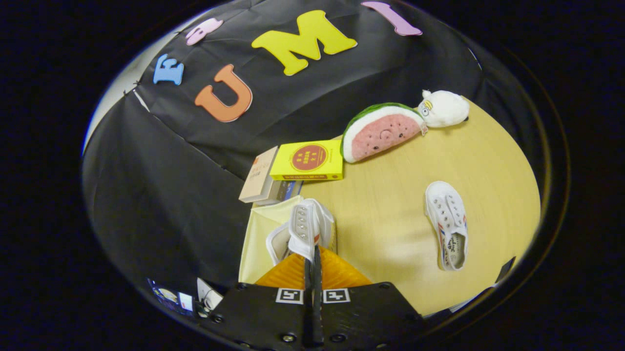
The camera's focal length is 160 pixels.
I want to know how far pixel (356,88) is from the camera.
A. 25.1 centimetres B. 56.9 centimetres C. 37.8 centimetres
B. 56.9 centimetres
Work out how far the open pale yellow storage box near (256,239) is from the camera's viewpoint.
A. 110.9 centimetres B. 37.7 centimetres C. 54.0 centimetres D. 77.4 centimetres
B. 37.7 centimetres
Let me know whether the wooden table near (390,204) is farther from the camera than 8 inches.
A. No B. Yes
B. Yes
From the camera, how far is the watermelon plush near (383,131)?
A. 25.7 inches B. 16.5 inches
B. 16.5 inches
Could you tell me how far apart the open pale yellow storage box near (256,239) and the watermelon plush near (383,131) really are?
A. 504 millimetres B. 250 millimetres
A. 504 millimetres
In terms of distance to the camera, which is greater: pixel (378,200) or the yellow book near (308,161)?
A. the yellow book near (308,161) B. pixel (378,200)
A. the yellow book near (308,161)
